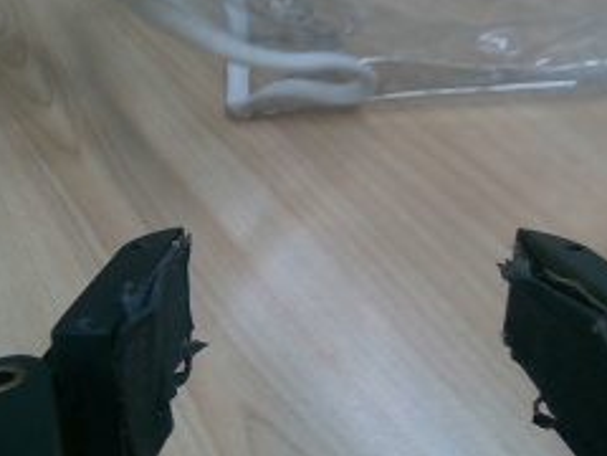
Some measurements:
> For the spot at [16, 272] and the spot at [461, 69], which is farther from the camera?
The spot at [461, 69]
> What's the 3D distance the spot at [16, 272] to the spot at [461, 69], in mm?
213 mm
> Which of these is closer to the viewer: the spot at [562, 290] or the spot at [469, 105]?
The spot at [562, 290]
